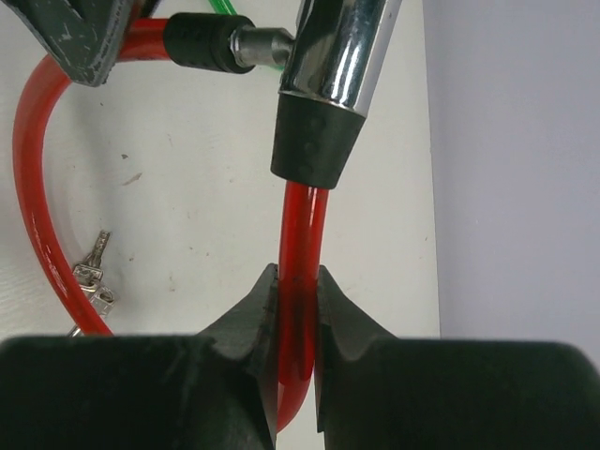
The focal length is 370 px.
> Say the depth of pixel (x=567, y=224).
roughly 20.7 inches
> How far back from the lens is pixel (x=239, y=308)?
roughly 3.7 inches
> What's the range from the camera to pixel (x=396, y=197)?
roughly 20.6 inches
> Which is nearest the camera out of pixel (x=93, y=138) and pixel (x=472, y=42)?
pixel (x=93, y=138)
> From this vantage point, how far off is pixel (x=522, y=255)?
roughly 23.0 inches
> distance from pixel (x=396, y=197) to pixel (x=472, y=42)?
roughly 9.8 inches
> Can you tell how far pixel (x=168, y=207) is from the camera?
roughly 10.9 inches
